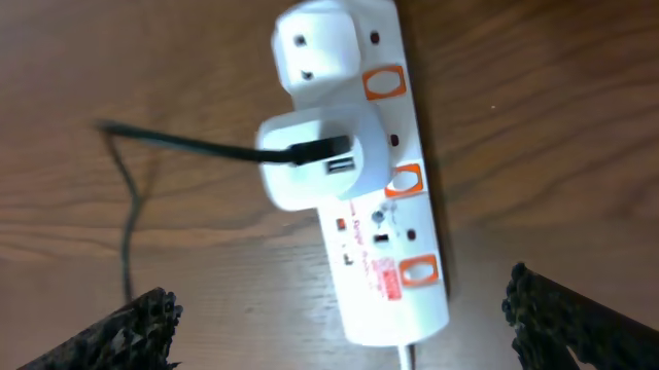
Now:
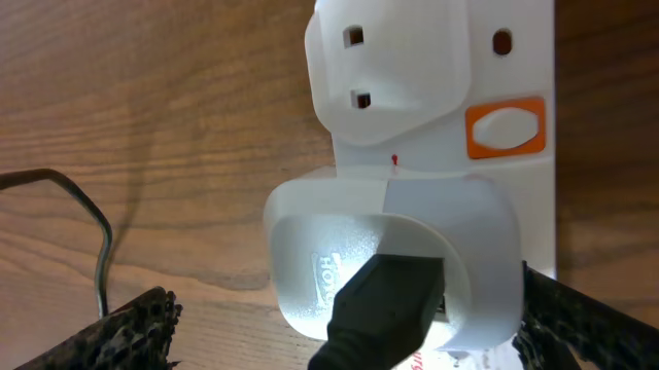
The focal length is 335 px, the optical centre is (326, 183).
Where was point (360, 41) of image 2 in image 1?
[303, 42]
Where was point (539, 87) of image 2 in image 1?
[397, 60]
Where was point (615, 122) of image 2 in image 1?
[446, 77]
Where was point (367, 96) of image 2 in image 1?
[311, 73]
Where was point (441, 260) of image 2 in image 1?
[346, 136]
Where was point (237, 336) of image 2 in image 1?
[239, 266]
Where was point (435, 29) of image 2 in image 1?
[340, 33]
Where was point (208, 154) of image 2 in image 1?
[211, 131]
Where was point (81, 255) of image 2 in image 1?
[106, 230]
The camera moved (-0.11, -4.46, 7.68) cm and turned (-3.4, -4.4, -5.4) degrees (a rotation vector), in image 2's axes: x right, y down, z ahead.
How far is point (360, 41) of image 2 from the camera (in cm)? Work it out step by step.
Same point in image 1: (303, 42)
Lens distortion: small
Without the rotation = (303, 42) rotated by (3.4, 4.4, 5.4) degrees = (343, 18)
Disparity in y = 18 - 41 = -23 px
Pixels from centre = 18 - 183 = -165 px
Depth = (focal length * move down - pixels from centre * move ahead) / disparity = (335 * (-4.46) - (-165) * 7.68) / (-23) = (-1494.1 - (-1267.2)) / (-23) = -226.9 / (-23) = 9.9 cm
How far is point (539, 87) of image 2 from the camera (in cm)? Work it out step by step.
Same point in image 1: (397, 60)
Lens distortion: small
Without the rotation = (397, 60) rotated by (3.4, 4.4, 5.4) degrees = (439, 43)
Disparity in x = 439 - 539 = -100 px
Pixels from centre = 439 - 326 = 113 px
Depth = (focal length * move right - pixels from centre * move ahead) / disparity = (335 * (-0.11) - 113 * 7.68) / (-100) = (-36.85 - 867.84) / (-100) = -904.69 / (-100) = 9.0 cm
